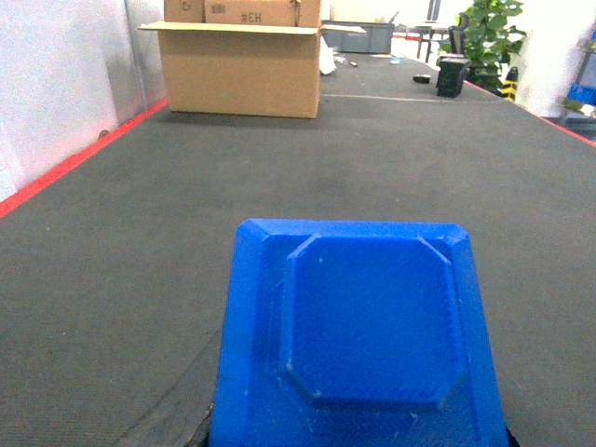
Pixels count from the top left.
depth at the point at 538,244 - 0.582 metres
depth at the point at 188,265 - 0.506 metres
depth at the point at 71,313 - 0.423 metres
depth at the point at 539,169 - 0.865 metres
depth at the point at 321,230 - 0.069 metres
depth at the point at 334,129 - 1.078 metres
